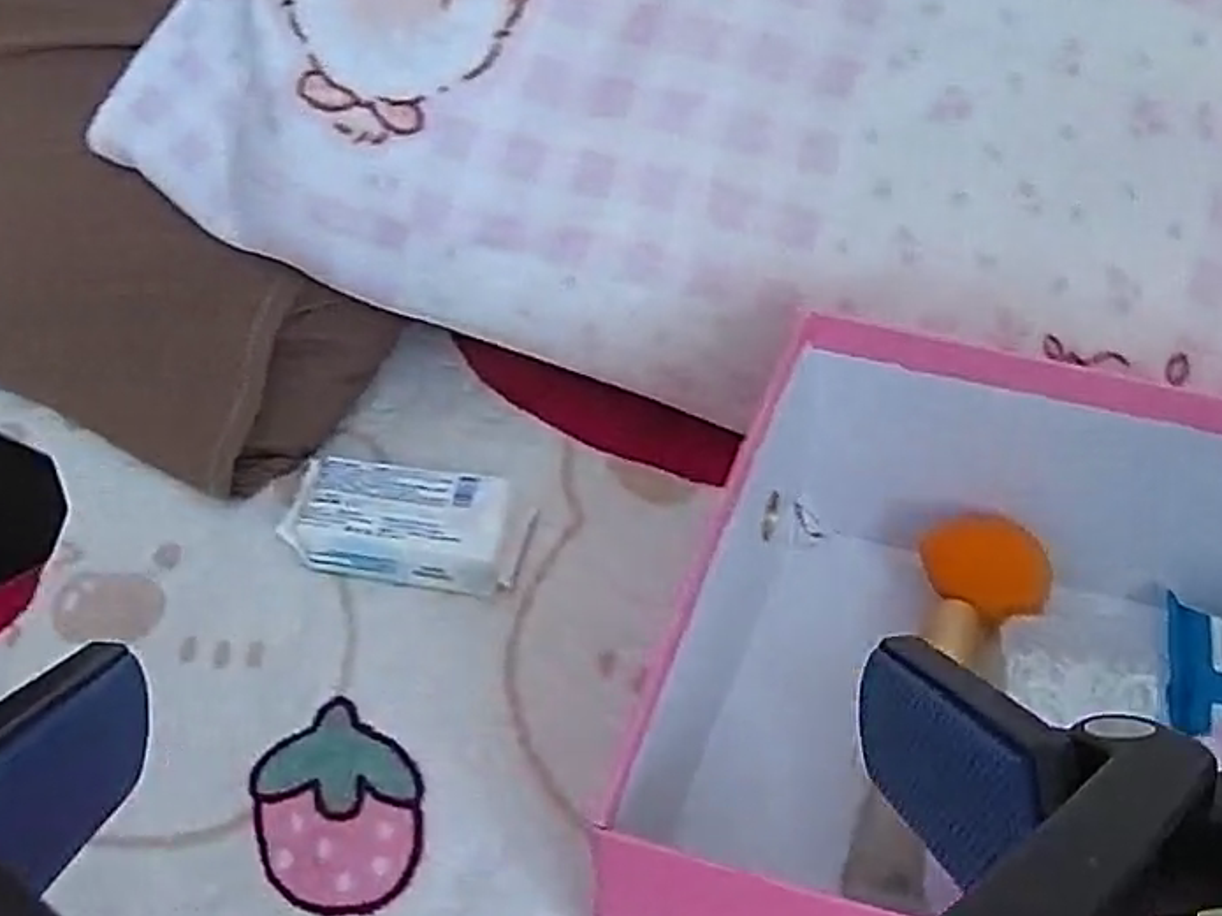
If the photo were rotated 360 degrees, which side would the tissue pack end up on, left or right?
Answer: left
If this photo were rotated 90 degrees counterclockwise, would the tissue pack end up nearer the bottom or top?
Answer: bottom
